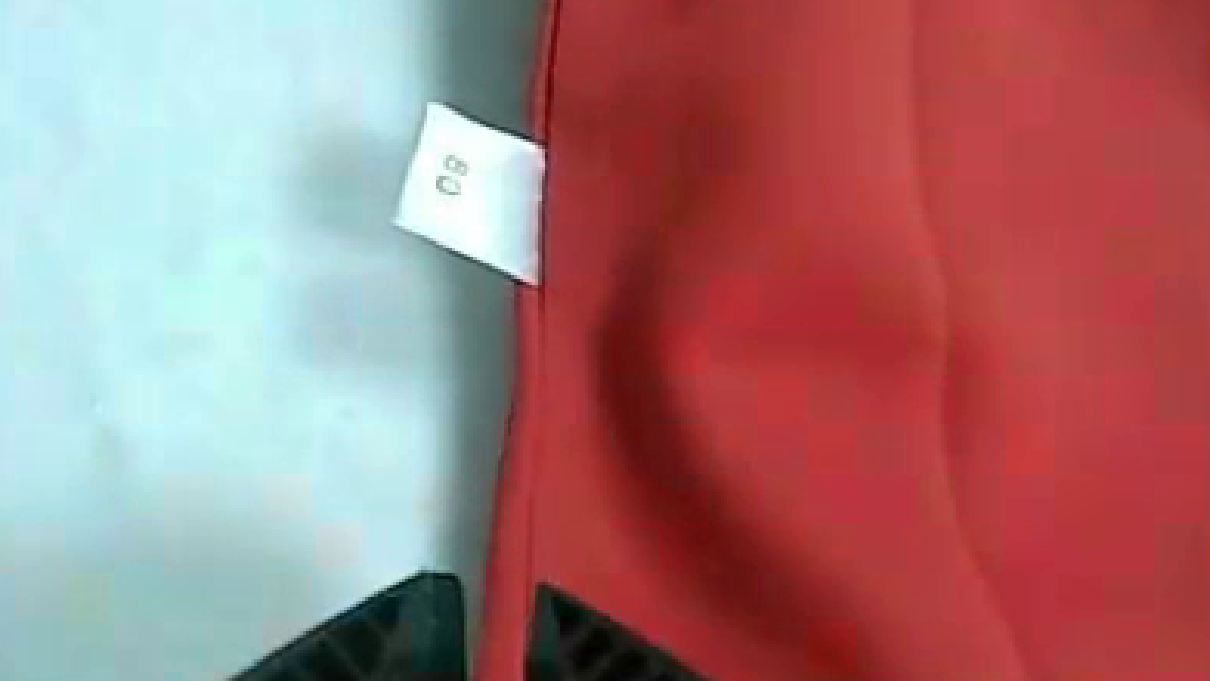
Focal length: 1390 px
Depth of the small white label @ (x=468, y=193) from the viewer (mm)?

149 millimetres

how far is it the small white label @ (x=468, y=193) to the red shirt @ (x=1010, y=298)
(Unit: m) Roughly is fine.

0.06 metres

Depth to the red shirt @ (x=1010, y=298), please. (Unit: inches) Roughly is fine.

6 inches

